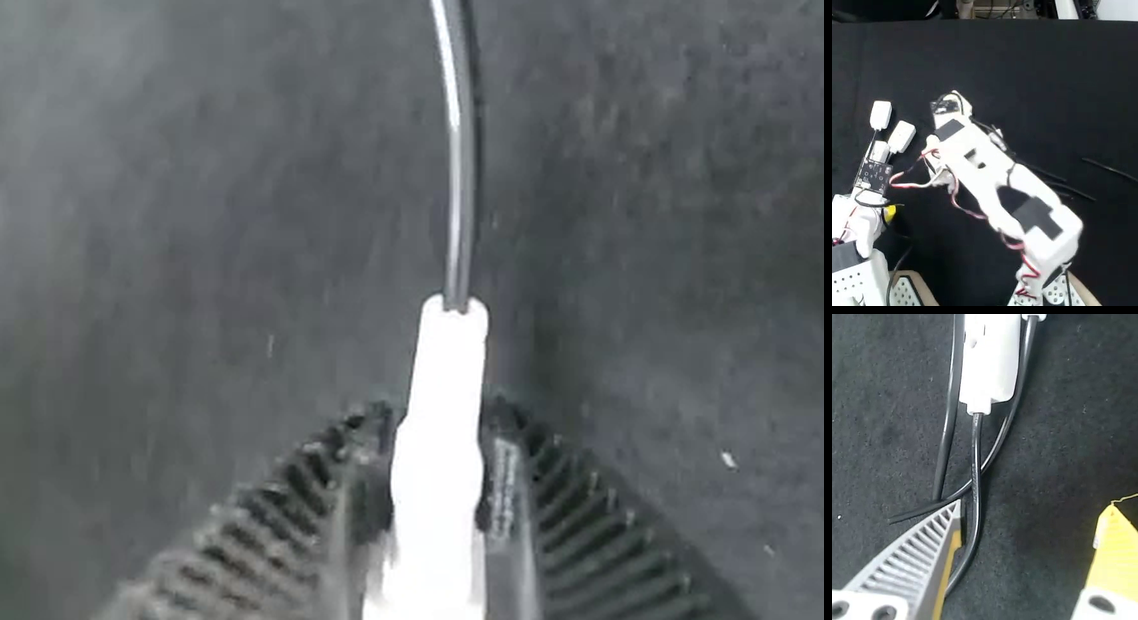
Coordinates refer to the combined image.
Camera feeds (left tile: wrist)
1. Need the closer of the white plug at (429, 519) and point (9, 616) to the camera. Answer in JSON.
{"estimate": "white plug at (429, 519)"}
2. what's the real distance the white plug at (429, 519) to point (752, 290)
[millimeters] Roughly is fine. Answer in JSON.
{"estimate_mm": 55}
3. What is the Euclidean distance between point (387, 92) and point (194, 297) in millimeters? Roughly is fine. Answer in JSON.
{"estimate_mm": 43}
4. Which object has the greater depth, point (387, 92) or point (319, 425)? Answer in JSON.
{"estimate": "point (319, 425)"}
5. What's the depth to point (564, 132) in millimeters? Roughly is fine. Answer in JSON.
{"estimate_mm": 117}
